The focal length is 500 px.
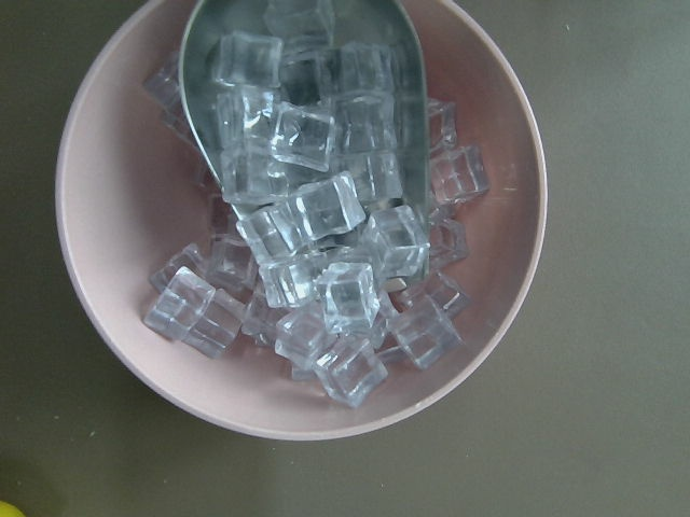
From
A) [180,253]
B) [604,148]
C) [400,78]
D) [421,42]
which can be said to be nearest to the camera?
[400,78]

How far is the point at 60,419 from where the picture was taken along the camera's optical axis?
0.300 m

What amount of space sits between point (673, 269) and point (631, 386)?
7.6 cm

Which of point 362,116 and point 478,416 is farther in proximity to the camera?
point 478,416

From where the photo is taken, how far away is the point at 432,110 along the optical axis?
0.809 feet

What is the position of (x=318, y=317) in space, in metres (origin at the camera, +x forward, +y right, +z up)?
(0.217, -0.012, -0.026)

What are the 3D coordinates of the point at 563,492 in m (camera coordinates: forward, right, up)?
(0.309, 0.135, -0.147)

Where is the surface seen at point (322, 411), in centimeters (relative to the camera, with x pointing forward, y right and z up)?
(22.2, -1.0, -6.9)

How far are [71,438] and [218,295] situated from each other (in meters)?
0.151

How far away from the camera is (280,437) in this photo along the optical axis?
20.3 centimetres

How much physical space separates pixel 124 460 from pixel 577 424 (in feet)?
0.912

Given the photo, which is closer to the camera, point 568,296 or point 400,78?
point 400,78

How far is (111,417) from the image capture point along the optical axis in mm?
301

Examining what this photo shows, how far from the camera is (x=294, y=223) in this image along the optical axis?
0.692 ft

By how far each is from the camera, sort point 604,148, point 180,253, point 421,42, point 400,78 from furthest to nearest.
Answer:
1. point 604,148
2. point 180,253
3. point 421,42
4. point 400,78

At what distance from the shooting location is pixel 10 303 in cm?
29.8

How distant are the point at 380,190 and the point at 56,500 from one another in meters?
0.275

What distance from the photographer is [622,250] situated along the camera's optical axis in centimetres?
30.5

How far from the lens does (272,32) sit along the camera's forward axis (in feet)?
0.671

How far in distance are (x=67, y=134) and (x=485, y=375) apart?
10.03 inches

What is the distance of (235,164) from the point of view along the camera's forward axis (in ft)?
0.700

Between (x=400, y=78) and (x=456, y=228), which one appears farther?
(x=456, y=228)

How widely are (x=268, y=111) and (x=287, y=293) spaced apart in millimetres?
78
